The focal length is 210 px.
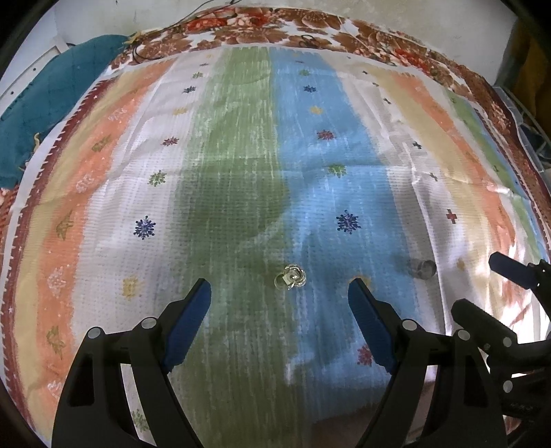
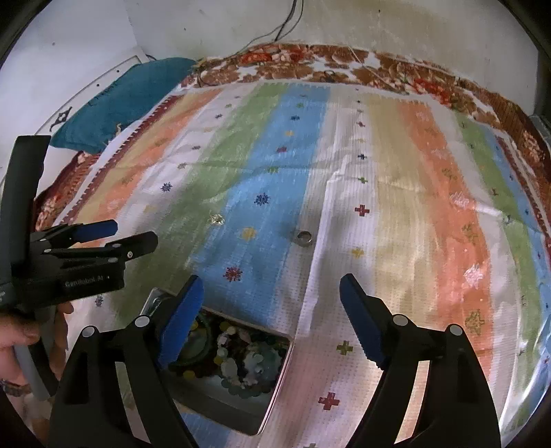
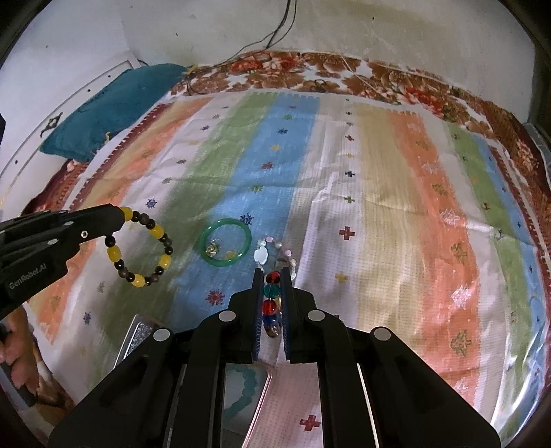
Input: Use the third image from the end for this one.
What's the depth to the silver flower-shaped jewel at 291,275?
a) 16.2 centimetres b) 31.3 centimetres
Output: a) 16.2 centimetres
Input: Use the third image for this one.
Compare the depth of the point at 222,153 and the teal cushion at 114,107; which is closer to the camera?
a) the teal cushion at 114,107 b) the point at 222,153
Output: b) the point at 222,153
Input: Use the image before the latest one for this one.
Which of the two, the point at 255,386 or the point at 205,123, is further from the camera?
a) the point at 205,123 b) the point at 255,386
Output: a) the point at 205,123
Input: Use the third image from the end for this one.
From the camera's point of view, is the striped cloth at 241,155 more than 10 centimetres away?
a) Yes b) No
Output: a) Yes
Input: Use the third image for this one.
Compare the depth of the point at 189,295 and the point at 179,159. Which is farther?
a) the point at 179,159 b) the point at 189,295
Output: a) the point at 179,159
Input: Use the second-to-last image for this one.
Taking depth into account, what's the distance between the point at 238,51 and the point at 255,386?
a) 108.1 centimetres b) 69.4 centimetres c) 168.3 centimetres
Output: a) 108.1 centimetres
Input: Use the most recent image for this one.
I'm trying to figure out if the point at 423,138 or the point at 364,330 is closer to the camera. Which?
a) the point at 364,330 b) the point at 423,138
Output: a) the point at 364,330
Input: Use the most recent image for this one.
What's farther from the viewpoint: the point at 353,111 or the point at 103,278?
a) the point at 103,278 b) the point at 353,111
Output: b) the point at 353,111
